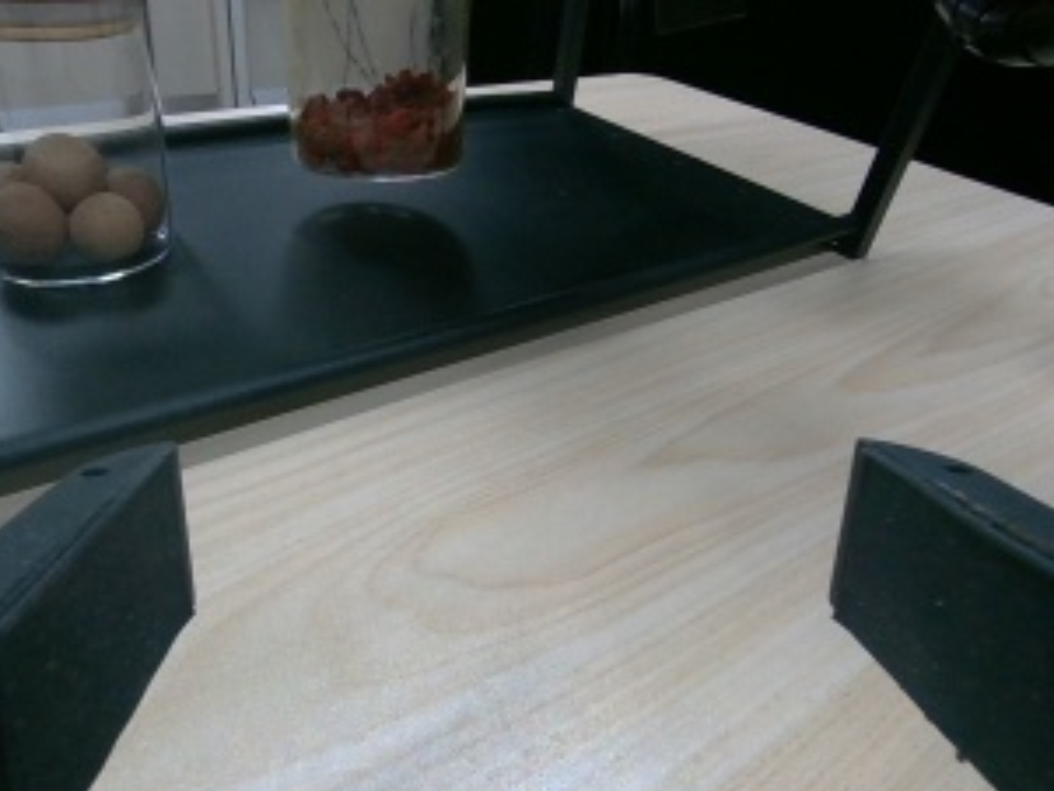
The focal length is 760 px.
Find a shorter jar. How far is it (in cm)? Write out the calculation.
Position in the image: (376, 78)
Endpoints: (288, 89), (463, 89)
Size in the image = 463 - 288 = 175 px
True size ≈ 6.1 cm
Distance = focal length · true size / size in the image = 760 · 6.1 / 175 = 26.5 cm
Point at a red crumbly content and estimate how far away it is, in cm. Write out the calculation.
Position in the image: (383, 131)
Endpoints: (299, 122), (456, 122)
Size in the image = 456 - 299 = 157 px
True size ≈ 5.6 cm
Distance = focal length · true size / size in the image = 760 · 5.6 / 157 = 27.1 cm
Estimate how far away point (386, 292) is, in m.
0.25
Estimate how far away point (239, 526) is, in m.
0.17
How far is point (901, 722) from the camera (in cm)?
14.5
